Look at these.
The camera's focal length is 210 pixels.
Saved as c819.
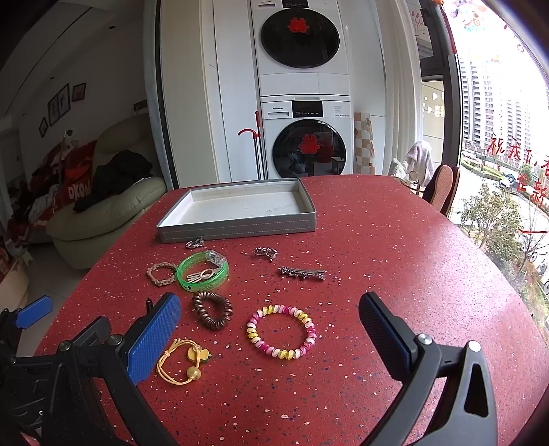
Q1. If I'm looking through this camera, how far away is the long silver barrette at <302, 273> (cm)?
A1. about 26.6 cm

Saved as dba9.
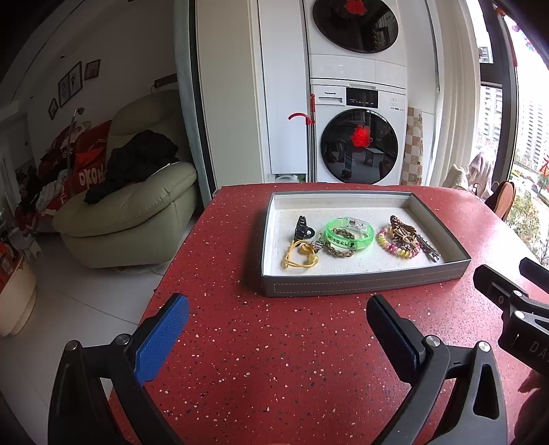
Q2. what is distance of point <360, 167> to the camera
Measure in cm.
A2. about 120.6 cm

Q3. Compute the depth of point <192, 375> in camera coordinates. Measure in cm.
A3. about 16.2 cm

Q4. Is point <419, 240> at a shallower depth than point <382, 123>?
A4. yes

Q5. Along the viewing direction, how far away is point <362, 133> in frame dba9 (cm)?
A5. about 107.8 cm

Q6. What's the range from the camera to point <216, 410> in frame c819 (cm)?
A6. about 13.0 cm

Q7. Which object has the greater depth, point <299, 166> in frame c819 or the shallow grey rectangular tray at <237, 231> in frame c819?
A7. point <299, 166> in frame c819

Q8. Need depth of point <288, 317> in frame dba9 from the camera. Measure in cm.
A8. about 21.6 cm

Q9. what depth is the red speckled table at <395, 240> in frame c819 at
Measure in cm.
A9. about 31.5 cm

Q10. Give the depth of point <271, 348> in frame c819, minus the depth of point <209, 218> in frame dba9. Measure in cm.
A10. -22.9 cm

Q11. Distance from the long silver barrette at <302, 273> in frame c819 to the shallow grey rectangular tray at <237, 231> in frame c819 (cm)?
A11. about 14.6 cm

